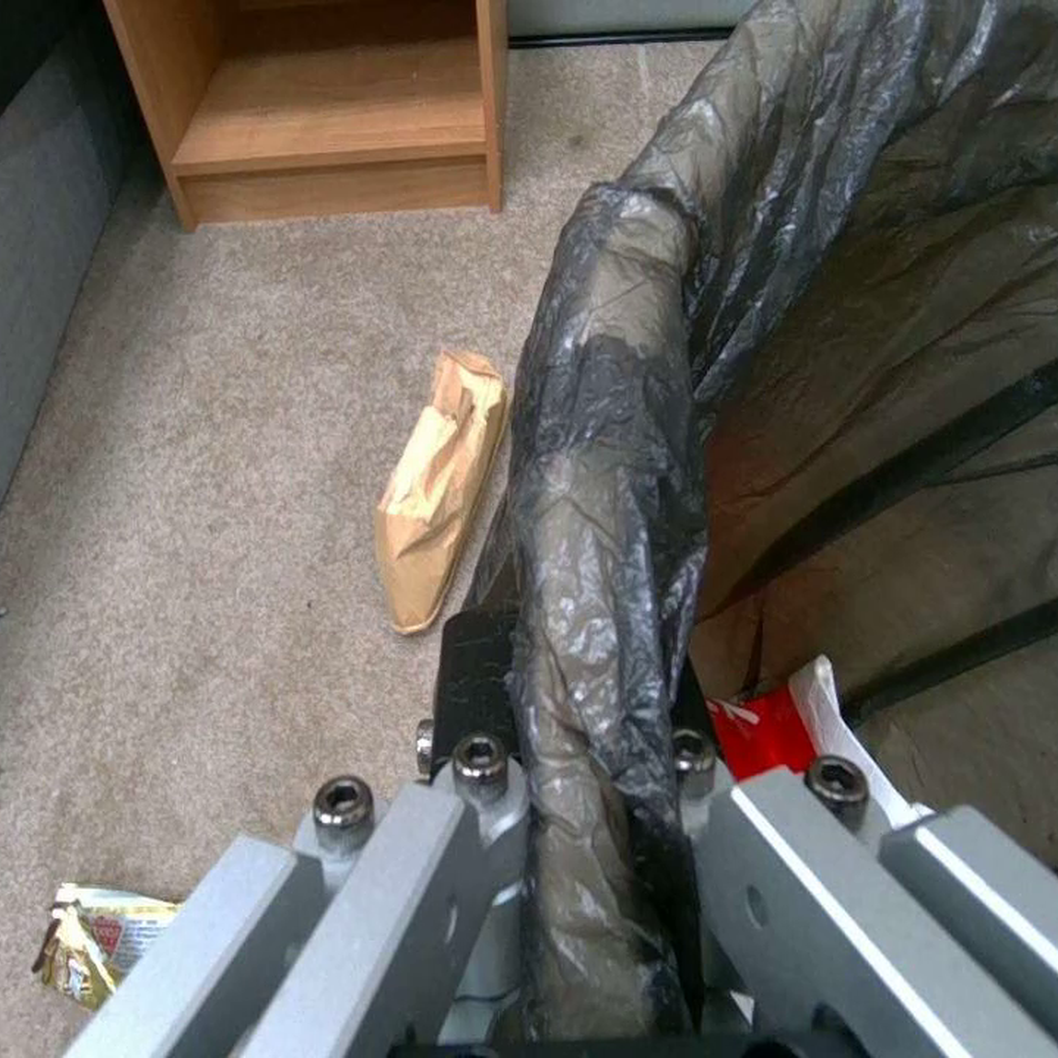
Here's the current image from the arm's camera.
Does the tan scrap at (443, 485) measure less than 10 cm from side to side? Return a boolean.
true
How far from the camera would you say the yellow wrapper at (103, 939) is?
It's about 44.9 cm away.
